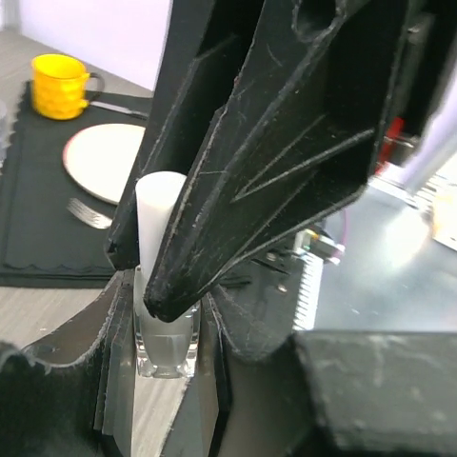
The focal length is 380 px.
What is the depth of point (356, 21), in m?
0.07
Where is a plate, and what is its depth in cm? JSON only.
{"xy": [100, 154], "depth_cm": 62.8}
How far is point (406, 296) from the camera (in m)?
0.59
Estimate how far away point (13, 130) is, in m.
0.63
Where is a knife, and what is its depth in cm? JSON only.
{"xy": [102, 105], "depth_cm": 74.0}
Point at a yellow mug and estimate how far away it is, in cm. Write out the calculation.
Pixel: (62, 76)
Opposite edges: (68, 56), (68, 119)
Size in pixels = 119 - 56 = 63 px
Real size ≈ 11.1 cm
Distance = focal length * real size / size in pixels = 380 * 11.1 / 63 = 67.0 cm
